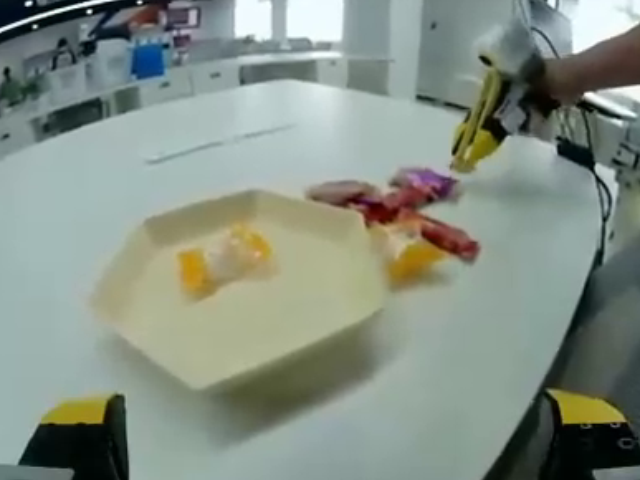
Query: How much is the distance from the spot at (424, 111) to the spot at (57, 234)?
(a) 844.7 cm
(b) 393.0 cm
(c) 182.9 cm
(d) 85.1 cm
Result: d
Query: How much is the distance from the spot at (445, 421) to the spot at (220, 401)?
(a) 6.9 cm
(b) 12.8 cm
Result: b
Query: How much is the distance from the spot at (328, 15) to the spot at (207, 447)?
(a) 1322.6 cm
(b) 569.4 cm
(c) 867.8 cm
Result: b
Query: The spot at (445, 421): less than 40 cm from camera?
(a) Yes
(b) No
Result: a
